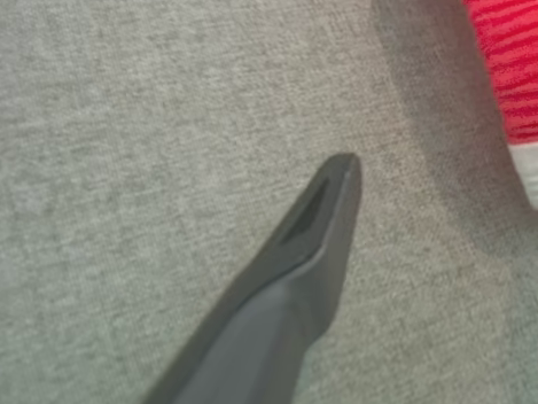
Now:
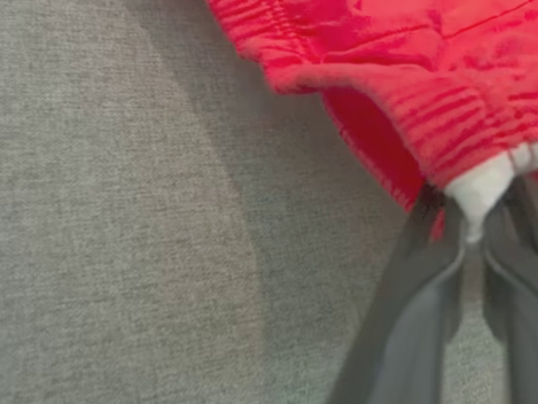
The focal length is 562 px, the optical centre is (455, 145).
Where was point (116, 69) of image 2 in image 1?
[205, 23]
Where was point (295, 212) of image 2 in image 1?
[466, 185]
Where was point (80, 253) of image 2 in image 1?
[217, 285]
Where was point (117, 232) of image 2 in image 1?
[257, 248]
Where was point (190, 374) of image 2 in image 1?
out of view
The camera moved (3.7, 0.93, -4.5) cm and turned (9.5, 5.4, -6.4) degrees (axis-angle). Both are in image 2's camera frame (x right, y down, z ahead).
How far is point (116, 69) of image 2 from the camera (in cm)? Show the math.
Same point in image 1: (205, 23)
Lens distortion: too large to triangulate
Depth ≈ 16.6 cm
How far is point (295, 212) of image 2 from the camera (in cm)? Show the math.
Same point in image 1: (466, 185)
Lens distortion: small
Without the rotation = (466, 185) rotated by (-9.5, -5.4, 6.4) degrees = (403, 279)
Shift in x = 403 - 295 = 108 px
Pixels from centre = 403 - 455 = -52 px
Depth = (focal length × move right - pixels from centre × move ahead) / shift = (562 × 3.7 - (-52) × (-4.5)) / 108 = (2079.4 - 234) / 108 = 1845.4 / 108 = 17.1 cm
